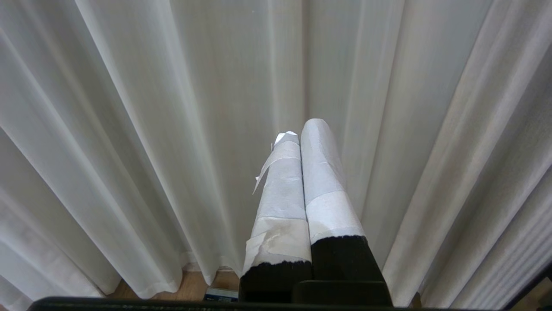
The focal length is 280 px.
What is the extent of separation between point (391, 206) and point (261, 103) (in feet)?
1.728

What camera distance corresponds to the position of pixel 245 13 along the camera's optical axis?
526 mm

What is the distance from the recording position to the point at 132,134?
770mm

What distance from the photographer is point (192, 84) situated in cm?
59.1

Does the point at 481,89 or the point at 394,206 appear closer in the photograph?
the point at 481,89

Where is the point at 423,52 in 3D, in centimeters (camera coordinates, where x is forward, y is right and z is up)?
(56.2, 29.7, 21.1)

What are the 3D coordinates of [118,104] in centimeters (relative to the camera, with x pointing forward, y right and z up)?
(70.4, -40.9, 13.3)

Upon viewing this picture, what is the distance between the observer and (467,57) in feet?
1.767

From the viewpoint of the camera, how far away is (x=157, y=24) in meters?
0.528

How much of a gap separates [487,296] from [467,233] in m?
0.310

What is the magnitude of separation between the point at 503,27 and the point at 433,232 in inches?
20.59

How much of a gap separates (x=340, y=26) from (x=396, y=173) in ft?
1.431

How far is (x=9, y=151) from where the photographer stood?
76.6 centimetres

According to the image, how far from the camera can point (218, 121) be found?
67.5cm

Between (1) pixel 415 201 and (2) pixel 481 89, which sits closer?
(2) pixel 481 89

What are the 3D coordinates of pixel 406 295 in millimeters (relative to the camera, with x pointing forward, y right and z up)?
(976, 457, -493)

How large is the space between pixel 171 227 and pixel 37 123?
1.805 ft

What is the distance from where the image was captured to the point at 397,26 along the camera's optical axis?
1.663ft

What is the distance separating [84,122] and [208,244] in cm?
61.5

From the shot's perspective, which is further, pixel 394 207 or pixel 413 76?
pixel 394 207

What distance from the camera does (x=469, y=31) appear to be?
51.6cm
